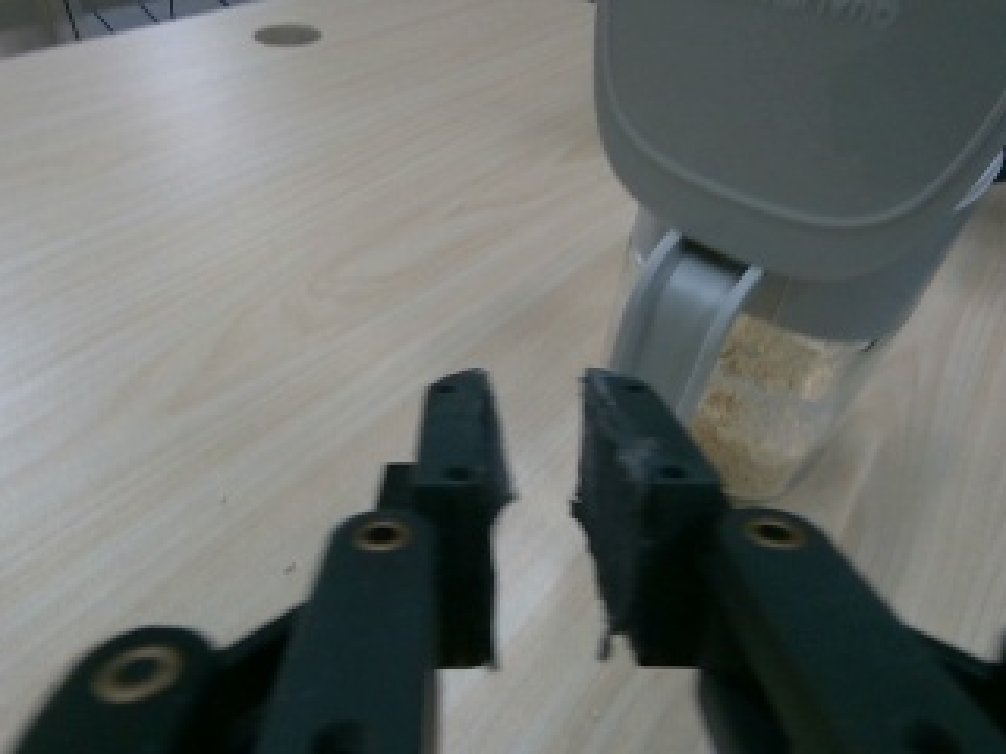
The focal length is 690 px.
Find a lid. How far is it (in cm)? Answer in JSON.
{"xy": [812, 117], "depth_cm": 11.8}
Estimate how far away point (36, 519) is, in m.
0.19
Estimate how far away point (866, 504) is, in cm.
21.5
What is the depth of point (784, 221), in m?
0.13
